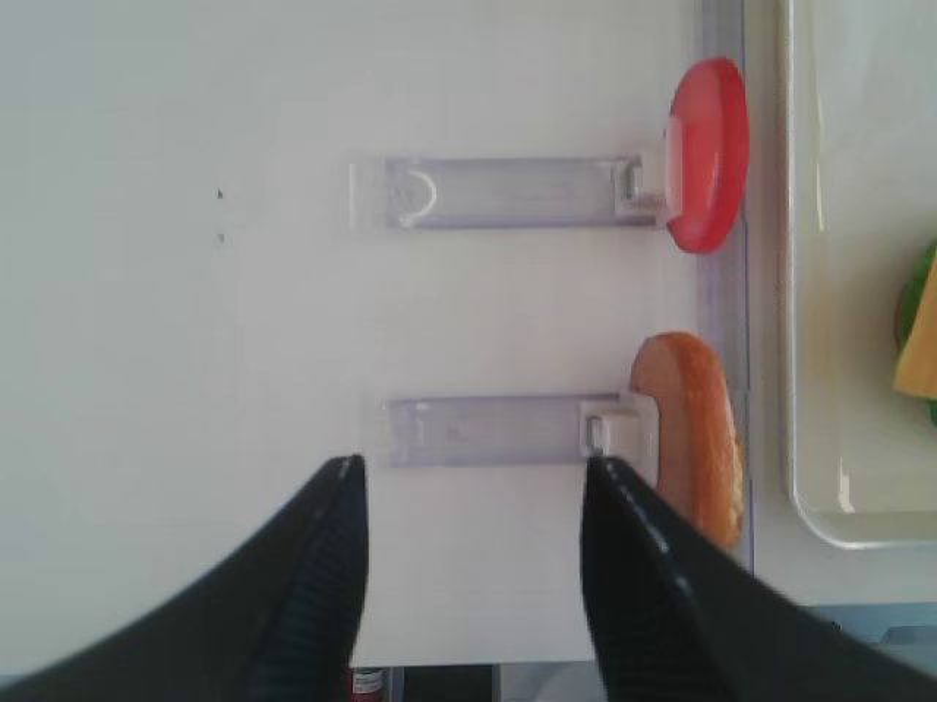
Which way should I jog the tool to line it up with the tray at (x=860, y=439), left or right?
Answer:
That's right.
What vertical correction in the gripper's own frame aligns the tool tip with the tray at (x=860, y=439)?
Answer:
Move the gripper 11.2 centimetres down.
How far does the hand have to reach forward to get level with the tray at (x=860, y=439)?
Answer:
20.2 centimetres from the fingertips.
